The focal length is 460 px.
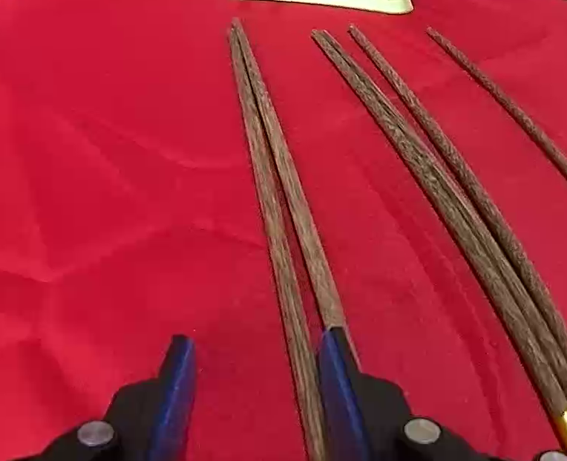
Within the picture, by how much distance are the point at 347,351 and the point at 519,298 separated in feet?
0.265

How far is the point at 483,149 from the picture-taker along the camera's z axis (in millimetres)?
205

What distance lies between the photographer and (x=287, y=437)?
118mm

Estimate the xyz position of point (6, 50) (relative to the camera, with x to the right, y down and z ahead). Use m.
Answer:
(-0.179, -0.120, 0.243)

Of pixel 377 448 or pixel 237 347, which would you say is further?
pixel 237 347

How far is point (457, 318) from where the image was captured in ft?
0.479

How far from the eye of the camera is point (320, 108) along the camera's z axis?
0.698 ft

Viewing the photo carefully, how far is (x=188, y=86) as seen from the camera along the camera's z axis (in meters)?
0.218

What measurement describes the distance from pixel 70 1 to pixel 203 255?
26.3 cm

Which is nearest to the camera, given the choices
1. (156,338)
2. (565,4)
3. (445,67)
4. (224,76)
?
(156,338)

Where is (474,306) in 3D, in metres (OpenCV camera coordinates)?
(0.067, 0.026, 0.149)

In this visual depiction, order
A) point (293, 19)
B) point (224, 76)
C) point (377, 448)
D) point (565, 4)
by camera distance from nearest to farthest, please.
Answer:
point (377, 448) → point (224, 76) → point (293, 19) → point (565, 4)

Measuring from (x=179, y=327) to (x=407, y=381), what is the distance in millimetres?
72

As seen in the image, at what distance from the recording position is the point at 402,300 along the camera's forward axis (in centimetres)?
14.9

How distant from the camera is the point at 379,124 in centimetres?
20.8

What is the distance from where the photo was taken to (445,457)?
0.219ft

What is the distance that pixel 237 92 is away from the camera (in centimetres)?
21.7

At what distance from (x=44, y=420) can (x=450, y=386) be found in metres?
0.123

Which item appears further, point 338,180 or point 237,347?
point 338,180

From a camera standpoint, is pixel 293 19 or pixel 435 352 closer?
pixel 435 352

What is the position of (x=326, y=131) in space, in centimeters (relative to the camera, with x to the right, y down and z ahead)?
(1.9, -4.4, 20.1)

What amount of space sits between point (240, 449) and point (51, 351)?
66 millimetres

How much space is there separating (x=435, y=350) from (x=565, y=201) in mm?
112
